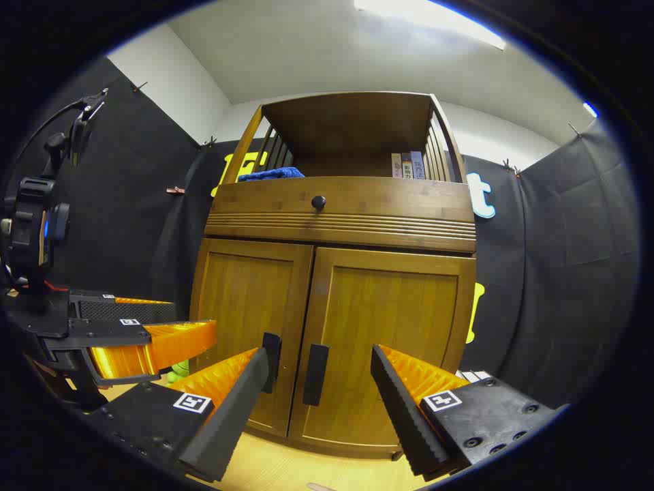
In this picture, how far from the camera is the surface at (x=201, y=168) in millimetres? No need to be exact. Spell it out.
one thousand one hundred thirty-six millimetres
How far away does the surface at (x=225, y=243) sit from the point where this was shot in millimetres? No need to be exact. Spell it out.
four hundred thirty-four millimetres
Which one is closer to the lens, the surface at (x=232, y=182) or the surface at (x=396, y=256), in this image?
the surface at (x=396, y=256)
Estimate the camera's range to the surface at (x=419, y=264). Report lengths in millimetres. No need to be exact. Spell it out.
three hundred thirty-three millimetres
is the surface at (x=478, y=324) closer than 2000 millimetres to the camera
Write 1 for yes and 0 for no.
1
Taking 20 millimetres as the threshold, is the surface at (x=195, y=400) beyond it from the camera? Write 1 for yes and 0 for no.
1
